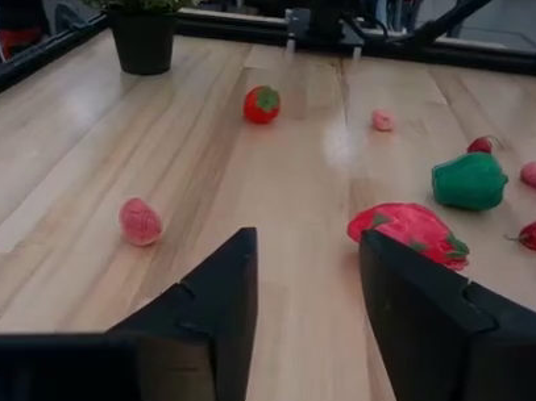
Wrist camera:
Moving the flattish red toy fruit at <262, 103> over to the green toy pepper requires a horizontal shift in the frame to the right.
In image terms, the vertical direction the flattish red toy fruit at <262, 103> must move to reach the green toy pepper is down.
